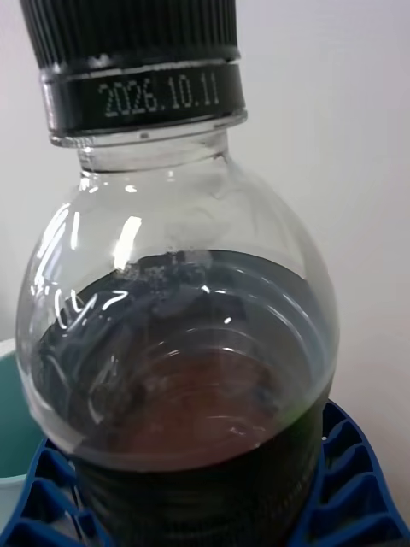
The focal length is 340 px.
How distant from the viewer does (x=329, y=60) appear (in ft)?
0.885

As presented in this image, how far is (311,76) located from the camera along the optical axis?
279 millimetres

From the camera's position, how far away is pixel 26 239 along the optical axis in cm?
55.5

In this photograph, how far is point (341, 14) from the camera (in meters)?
0.255

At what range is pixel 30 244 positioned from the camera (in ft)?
1.809
